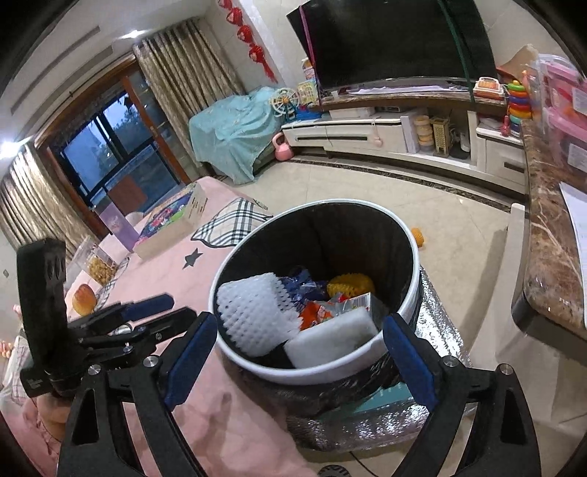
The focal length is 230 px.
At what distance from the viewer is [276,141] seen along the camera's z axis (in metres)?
1.841

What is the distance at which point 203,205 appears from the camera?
1.728 feet

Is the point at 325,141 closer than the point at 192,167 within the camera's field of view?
Yes

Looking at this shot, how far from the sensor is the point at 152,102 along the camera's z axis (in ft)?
6.149

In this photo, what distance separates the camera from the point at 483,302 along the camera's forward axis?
1.668 ft

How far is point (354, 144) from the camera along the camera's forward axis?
1.304 metres

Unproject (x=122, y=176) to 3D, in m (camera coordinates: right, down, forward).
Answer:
(-3.071, -1.322, 2.894)

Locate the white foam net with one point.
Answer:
[253,317]

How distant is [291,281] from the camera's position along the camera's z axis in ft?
0.871

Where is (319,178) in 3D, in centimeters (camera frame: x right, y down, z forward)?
(14.4, -48.9, 145.6)

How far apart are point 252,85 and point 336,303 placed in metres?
2.791

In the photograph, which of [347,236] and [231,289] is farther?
[347,236]

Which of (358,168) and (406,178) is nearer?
(406,178)

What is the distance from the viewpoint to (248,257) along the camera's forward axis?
10.55 inches

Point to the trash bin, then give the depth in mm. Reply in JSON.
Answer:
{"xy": [411, 294], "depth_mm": 137}

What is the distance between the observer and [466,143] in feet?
2.677

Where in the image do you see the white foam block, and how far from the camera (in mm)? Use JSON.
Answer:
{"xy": [331, 339], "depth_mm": 174}

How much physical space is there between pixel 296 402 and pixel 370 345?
0.067 metres

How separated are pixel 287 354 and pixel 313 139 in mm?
1675

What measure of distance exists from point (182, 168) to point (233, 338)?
290.9 cm
